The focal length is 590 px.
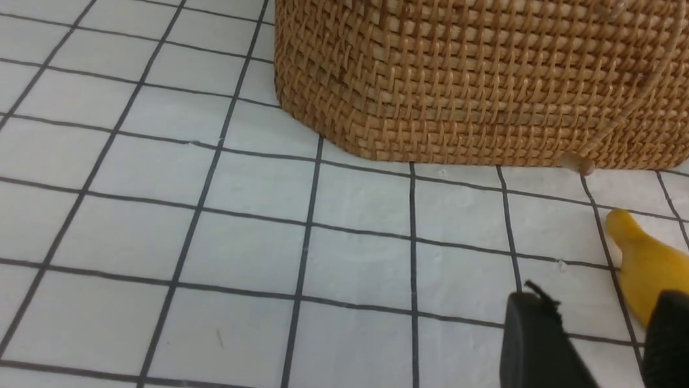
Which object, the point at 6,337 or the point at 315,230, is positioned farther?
the point at 315,230

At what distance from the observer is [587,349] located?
0.773 ft

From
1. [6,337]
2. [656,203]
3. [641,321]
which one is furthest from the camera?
[656,203]

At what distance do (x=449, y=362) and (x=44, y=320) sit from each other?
0.144 meters

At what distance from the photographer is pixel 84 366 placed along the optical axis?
0.658ft

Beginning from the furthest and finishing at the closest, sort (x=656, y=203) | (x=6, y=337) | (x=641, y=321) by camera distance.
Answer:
(x=656, y=203) > (x=641, y=321) > (x=6, y=337)

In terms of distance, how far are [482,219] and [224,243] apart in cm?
11.8

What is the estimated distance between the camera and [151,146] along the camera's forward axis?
0.892 feet

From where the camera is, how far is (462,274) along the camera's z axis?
9.89 inches

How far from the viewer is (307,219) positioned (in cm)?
25.8

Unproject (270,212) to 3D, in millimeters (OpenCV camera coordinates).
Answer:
(-32, 8, 257)

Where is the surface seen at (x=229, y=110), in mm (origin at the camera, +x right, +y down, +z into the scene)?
(-57, -42, 297)

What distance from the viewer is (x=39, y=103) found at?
27.9cm

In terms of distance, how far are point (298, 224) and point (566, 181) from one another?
0.475ft

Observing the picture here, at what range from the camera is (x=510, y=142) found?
289mm

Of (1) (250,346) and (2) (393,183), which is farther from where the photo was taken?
(2) (393,183)

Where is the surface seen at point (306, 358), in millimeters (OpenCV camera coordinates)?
(-14, 59, 214)

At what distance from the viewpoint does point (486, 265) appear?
0.257 meters

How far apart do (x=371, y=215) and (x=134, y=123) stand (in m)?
0.118

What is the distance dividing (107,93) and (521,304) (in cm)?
24.5

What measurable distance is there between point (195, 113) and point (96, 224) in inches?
3.06

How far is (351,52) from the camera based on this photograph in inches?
9.96

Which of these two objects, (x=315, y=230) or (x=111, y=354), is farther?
(x=315, y=230)
